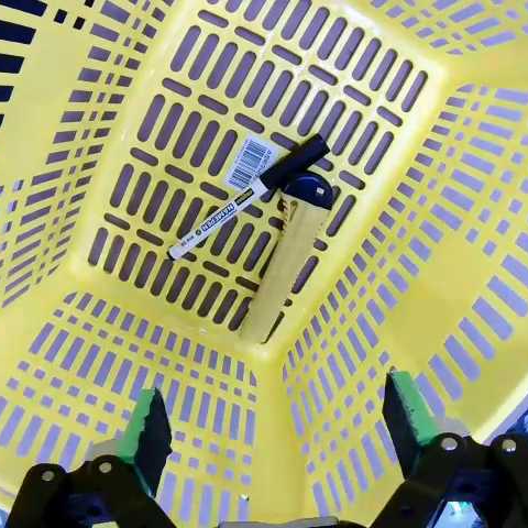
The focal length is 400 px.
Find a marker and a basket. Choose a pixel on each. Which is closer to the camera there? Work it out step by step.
Marker: pixel (297, 162), depth ≈ 25.6 cm
Basket: pixel (74, 132), depth ≈ 19.9 cm
Depths: 19.9 < 25.6
Closer: basket
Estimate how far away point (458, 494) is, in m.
0.084
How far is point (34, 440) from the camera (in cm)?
18.5
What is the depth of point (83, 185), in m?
0.251
